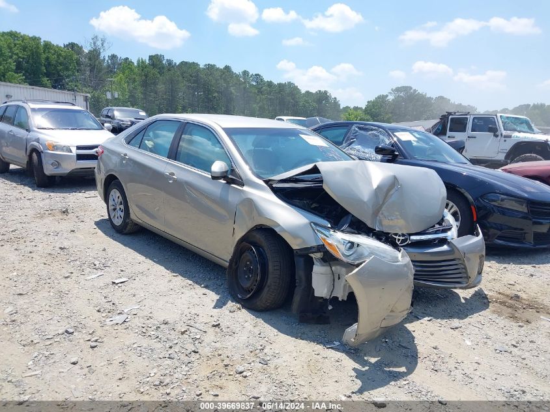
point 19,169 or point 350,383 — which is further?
point 19,169

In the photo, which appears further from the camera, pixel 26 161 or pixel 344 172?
pixel 26 161

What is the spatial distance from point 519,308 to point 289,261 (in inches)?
97.4

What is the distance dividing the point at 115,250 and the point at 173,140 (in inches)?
60.4

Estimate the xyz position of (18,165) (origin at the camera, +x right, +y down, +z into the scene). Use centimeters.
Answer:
(-577, -91, 973)

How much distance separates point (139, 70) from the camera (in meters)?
72.1

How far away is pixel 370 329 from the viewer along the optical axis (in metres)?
3.07

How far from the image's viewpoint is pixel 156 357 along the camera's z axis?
3.09m

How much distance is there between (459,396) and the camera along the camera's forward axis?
2.83m

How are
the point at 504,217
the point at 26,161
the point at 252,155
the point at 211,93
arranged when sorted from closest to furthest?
the point at 252,155 → the point at 504,217 → the point at 26,161 → the point at 211,93

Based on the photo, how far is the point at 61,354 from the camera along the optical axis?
10.1 feet

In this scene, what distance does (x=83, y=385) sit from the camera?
2.76 m

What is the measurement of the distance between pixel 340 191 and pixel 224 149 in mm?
1451

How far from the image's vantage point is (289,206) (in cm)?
363

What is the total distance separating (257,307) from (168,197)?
174cm

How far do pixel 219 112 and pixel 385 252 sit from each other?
57.3m

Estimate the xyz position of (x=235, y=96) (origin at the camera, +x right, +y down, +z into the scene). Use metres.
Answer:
(-5.61, -15.58, 61.53)

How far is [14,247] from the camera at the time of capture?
5244 mm

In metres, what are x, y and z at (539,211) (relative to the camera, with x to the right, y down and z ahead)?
(3.41, 0.08, 5.57)

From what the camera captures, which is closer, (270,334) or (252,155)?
(270,334)

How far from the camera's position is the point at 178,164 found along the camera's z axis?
471cm

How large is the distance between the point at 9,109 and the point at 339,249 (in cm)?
1009

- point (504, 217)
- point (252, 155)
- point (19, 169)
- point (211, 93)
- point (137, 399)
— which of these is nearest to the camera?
point (137, 399)
